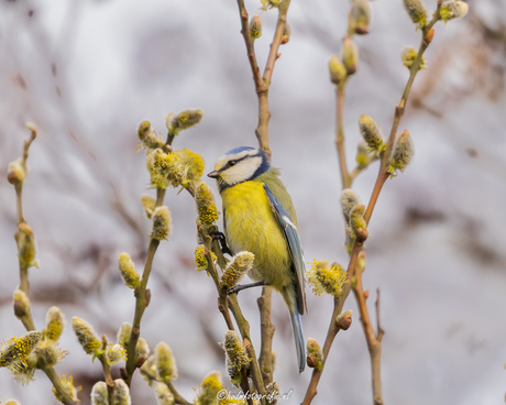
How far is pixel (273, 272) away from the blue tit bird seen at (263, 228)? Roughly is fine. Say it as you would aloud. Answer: Two centimetres
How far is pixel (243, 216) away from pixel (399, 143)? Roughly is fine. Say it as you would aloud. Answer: Eleven centimetres
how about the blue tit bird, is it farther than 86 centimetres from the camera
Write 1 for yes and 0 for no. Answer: 0
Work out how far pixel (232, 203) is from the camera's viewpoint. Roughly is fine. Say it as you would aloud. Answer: Thirty-six centimetres
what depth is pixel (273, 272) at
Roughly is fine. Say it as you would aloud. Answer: Thirty-five centimetres
